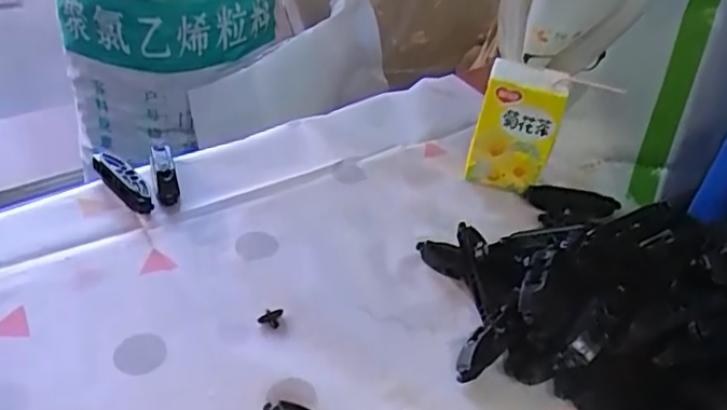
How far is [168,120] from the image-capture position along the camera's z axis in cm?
103.1

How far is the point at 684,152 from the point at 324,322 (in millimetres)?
346

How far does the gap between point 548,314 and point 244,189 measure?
0.26 metres

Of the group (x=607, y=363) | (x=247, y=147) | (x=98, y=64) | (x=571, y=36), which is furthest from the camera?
(x=98, y=64)

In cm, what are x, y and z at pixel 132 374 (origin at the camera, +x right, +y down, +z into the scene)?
(-14.4, 10.6, 40.5)

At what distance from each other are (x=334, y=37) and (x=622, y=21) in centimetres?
50.0

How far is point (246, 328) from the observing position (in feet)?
1.44

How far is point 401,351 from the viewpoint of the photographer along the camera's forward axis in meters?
0.44

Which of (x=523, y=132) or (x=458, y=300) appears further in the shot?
(x=523, y=132)

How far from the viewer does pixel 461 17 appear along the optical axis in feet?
3.38

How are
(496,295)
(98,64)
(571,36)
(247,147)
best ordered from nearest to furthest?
1. (496,295)
2. (571,36)
3. (247,147)
4. (98,64)

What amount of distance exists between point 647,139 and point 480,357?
0.27m

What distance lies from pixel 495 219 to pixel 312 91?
0.51m

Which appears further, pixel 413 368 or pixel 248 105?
pixel 248 105

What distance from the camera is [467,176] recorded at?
59.3cm

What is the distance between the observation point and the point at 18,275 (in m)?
0.45

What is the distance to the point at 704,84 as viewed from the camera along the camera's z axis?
0.54m

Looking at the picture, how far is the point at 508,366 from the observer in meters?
0.43

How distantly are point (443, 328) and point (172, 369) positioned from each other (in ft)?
0.61

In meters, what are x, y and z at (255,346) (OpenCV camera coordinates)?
(-0.072, 0.094, 0.433)

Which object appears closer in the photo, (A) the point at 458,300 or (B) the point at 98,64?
(A) the point at 458,300

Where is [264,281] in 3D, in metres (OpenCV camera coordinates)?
(-0.071, 0.055, 0.471)

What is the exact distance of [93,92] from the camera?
3.279ft
